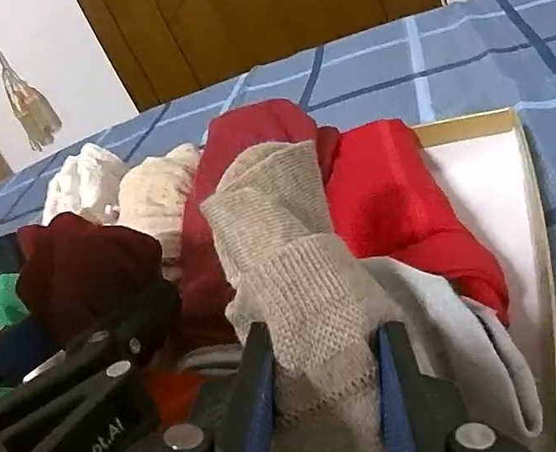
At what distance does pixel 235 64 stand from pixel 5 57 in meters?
0.65

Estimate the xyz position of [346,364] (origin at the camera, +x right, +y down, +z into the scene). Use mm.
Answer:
(14, 29, 105)

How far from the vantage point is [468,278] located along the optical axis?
164 mm

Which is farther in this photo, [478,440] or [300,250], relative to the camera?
[300,250]

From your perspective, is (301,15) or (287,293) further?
(301,15)

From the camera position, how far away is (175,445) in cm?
7.9

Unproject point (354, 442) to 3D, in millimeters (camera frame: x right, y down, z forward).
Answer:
(15, 46, 100)

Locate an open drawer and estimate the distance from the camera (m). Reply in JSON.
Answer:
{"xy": [536, 216], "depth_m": 0.204}

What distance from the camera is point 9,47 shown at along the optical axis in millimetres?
1196

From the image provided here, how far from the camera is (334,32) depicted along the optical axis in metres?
1.33

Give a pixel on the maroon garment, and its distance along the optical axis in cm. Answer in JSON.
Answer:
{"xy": [84, 266], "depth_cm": 17.3}

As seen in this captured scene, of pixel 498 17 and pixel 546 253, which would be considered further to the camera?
pixel 498 17

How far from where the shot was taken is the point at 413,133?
26.6cm

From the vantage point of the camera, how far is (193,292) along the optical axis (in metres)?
0.21

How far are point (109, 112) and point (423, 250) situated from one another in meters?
1.32

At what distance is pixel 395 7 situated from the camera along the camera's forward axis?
1.32 meters

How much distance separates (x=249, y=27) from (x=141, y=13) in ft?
0.96

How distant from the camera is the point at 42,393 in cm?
12.0

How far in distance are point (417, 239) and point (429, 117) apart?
182 millimetres

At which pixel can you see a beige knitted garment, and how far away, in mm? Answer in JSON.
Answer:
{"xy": [309, 299], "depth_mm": 113}
